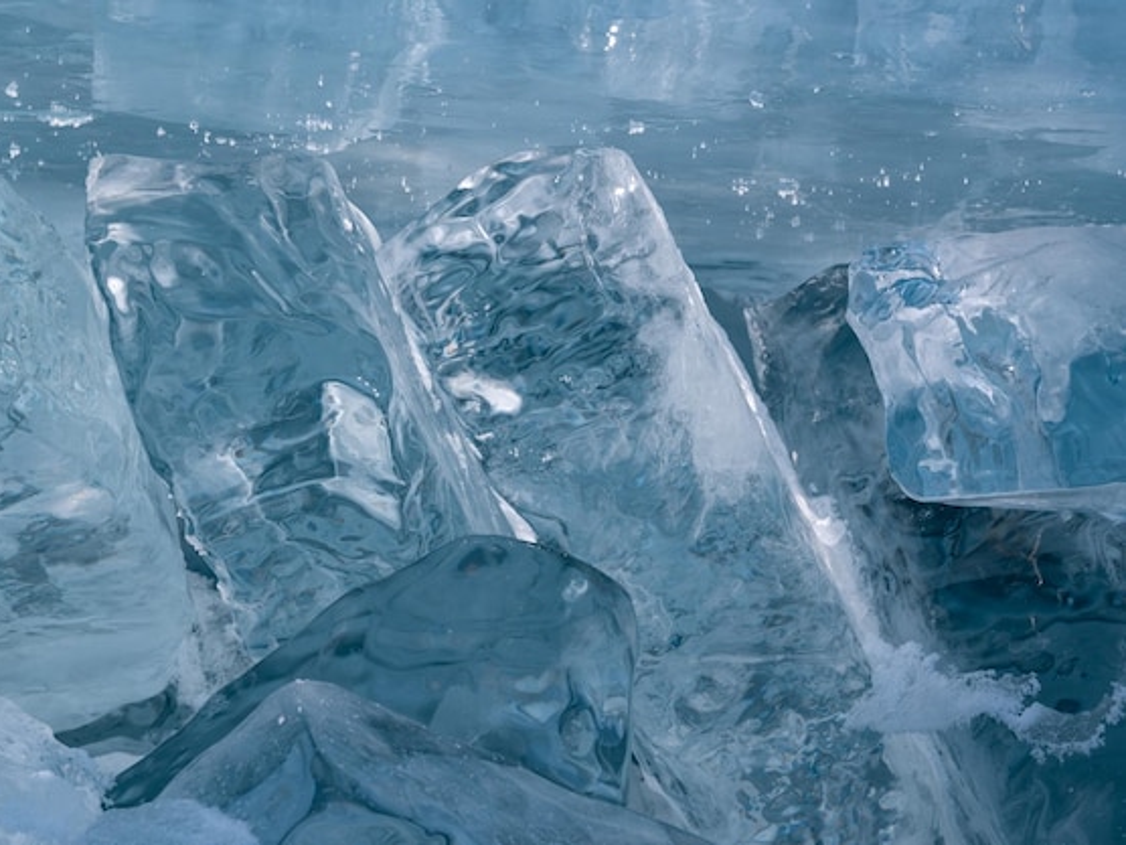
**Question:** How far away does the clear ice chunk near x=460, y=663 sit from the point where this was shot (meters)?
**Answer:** around 2.22 meters

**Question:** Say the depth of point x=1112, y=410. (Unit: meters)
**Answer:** around 2.65 meters

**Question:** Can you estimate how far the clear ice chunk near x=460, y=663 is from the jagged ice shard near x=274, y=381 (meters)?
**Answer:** around 0.53 meters

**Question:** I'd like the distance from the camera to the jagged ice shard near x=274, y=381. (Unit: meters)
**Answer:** around 2.59 meters

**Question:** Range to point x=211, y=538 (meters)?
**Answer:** around 2.60 meters

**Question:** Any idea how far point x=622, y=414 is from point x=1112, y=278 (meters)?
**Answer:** around 0.70 meters

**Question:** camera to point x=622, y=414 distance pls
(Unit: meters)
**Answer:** around 2.67 meters

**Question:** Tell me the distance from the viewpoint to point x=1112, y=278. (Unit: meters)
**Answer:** around 2.79 meters

